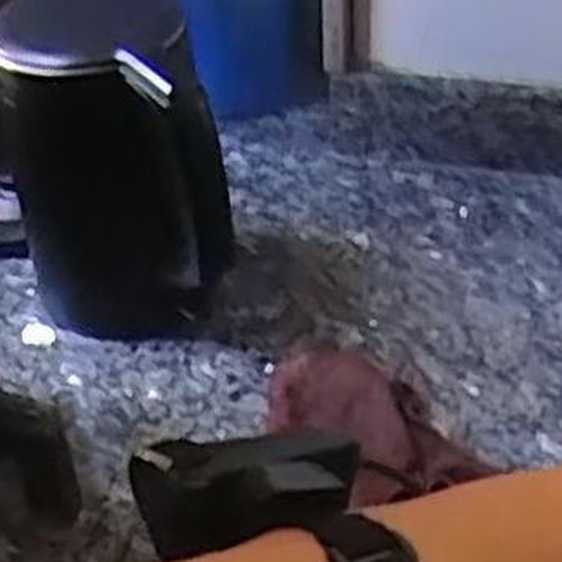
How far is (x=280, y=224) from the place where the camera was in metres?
0.905

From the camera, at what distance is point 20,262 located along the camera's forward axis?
861 millimetres

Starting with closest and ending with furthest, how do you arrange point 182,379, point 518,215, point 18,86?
point 18,86 < point 182,379 < point 518,215

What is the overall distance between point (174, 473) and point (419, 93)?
62.5 centimetres

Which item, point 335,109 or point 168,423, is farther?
point 335,109

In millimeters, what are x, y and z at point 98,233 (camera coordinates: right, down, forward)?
(-126, -33, 755)

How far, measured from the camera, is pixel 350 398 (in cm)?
70.3

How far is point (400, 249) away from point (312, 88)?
0.244 m

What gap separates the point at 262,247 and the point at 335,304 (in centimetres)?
8.9

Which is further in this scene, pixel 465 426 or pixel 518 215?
pixel 518 215

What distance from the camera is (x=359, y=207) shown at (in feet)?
2.997

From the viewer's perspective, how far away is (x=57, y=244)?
77.6cm

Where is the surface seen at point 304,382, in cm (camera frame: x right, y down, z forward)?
(1.5, 6.6, 71.4)

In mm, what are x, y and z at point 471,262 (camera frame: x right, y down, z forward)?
(148, -14, 853)

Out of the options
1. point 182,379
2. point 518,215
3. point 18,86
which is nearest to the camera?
point 18,86

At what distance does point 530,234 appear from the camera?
87.6 cm

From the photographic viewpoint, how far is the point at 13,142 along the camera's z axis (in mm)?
733

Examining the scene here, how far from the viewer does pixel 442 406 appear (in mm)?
746

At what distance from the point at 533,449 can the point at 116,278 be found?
0.309 meters

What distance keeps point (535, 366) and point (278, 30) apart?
1.406ft

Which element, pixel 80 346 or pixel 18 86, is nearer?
pixel 18 86

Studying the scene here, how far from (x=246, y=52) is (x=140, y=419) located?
1.283 feet

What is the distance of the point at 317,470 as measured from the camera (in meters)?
0.361
